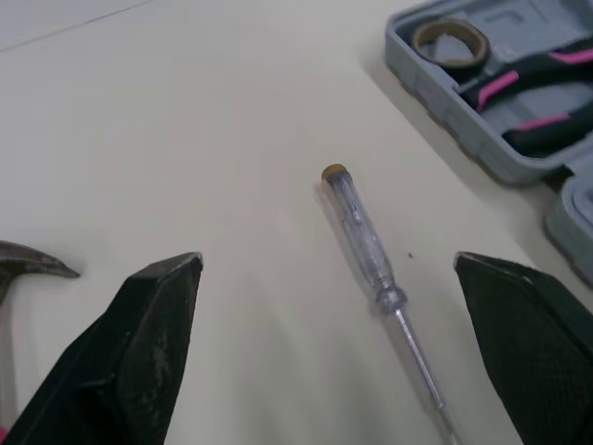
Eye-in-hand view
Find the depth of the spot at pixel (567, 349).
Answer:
2.4 inches.
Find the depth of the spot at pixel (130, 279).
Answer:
2.9 inches.
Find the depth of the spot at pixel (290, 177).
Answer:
7.3 inches.
